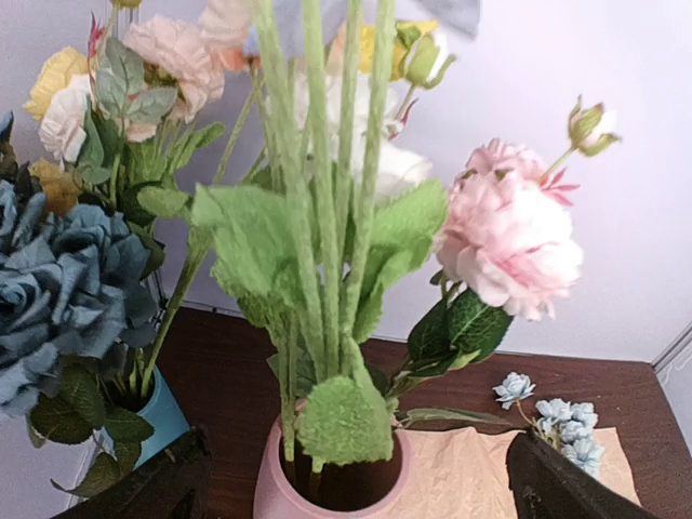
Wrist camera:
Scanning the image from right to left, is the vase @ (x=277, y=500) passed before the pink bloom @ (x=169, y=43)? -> Yes
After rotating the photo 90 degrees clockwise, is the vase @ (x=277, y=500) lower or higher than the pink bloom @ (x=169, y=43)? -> Lower
